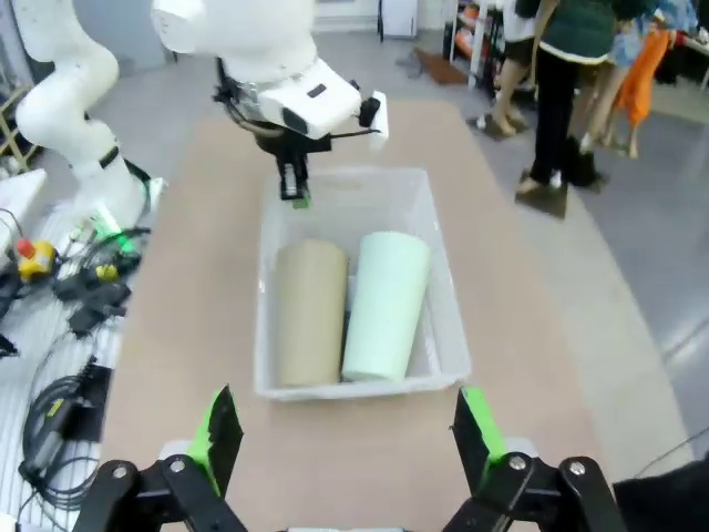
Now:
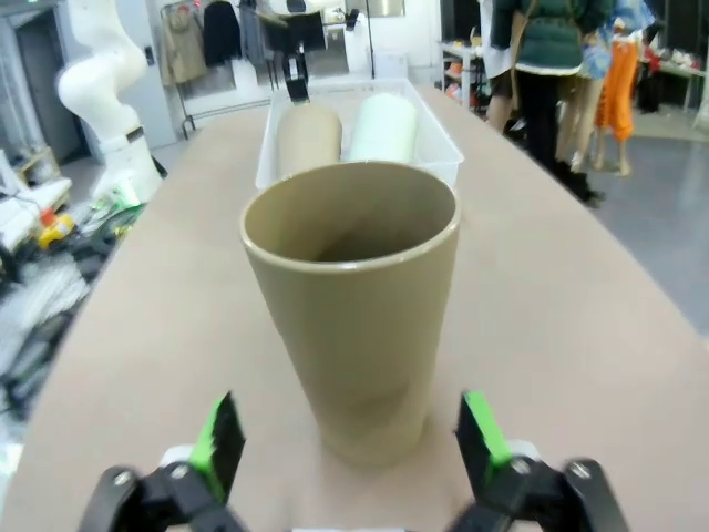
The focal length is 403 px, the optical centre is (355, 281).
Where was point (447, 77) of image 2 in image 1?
[459, 20]
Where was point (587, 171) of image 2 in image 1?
[595, 149]
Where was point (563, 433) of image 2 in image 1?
out of view
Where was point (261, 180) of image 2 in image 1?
[258, 380]
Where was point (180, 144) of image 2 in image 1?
[169, 72]
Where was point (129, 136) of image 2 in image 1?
[102, 162]
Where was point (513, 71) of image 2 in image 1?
[536, 44]
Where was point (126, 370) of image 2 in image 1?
out of view
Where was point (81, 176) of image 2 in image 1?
hidden
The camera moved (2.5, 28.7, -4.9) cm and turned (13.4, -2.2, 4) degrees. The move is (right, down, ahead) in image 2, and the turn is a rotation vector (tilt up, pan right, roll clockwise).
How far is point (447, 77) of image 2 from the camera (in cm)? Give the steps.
In image 1: (459, 20)
Lens distortion: too large to triangulate
Depth by eye ≈ 296.2 cm
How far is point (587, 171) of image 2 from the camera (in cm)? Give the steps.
In image 1: (595, 149)
Lens distortion: too large to triangulate
Depth by eye ≈ 236.6 cm
